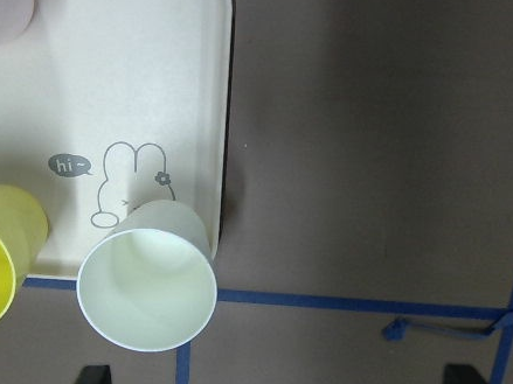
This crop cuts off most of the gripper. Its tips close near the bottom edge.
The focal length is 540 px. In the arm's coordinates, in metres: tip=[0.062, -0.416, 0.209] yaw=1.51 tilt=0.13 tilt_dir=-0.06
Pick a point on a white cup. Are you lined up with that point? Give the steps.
White cup: pixel (147, 281)
Where the gripper would land: (260, 190)
Error right in the image ≈ -0.078 m
Error up in the image ≈ -0.058 m
Image right, in the arm's axes = (cos(yaw), sin(yaw)) = (cos(1.51), sin(1.51)) = (0.061, 0.998)
Image up, in the arm's axes = (-sin(yaw), cos(yaw)) = (-0.998, 0.061)
Move = error right × image right + error up × image up = -0.078 × (0.061, 0.998) + (-0.058) × (-0.998, 0.061) = (0.053, -0.081) m
New position = tip + move = (0.062, -0.416) + (0.053, -0.081) = (0.115, -0.497) m
Distance to move = √(0.053² + (-0.081)²) = 0.097 m
Lined up (within 0.02 m)? 0.097 ≥ 0.02, so no
